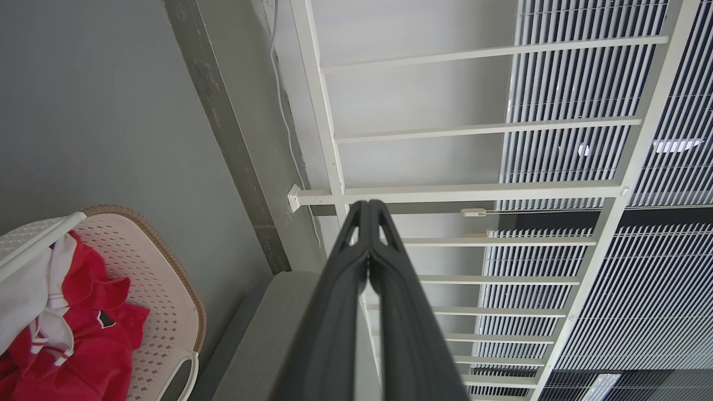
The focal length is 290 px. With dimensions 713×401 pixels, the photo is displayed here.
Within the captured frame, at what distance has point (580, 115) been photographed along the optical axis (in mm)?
724

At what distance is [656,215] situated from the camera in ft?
3.026

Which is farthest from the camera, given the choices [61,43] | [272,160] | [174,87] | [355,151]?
[355,151]

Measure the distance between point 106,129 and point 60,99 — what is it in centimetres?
7.3

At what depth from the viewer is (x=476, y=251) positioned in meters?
1.171

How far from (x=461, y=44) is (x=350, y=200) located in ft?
1.921

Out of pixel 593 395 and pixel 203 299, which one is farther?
pixel 593 395

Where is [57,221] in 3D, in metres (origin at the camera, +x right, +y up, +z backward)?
(-0.303, -0.021, -0.274)

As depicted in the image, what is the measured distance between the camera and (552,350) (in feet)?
3.801

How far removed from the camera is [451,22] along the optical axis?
81.0 cm

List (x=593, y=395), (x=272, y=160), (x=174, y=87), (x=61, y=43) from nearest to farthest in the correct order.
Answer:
1. (x=61, y=43)
2. (x=174, y=87)
3. (x=272, y=160)
4. (x=593, y=395)

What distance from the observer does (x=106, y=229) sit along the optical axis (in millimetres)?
360

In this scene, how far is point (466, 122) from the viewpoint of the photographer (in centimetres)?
97.1

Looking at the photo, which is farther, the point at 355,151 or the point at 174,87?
the point at 355,151

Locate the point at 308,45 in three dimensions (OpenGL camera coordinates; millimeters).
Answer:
(-117, 376, -675)

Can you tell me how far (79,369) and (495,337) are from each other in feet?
4.391

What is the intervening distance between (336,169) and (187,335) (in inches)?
21.62

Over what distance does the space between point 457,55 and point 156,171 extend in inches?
26.74

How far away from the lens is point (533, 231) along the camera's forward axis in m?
0.992

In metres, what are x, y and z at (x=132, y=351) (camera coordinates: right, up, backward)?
(-0.359, -0.242, -0.442)

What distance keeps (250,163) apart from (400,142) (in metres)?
0.556

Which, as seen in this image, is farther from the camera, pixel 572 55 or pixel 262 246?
pixel 262 246

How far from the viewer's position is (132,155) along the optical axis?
1.595ft
